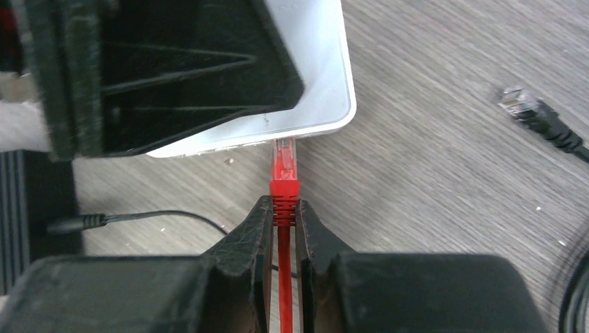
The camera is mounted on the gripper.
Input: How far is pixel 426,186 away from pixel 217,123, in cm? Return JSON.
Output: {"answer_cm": 11.3}
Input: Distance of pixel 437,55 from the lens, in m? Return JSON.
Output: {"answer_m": 0.156}
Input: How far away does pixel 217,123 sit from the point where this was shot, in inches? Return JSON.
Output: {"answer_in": 4.1}
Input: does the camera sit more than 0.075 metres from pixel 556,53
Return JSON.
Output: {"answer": true}
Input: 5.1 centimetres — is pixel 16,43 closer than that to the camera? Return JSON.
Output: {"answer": false}
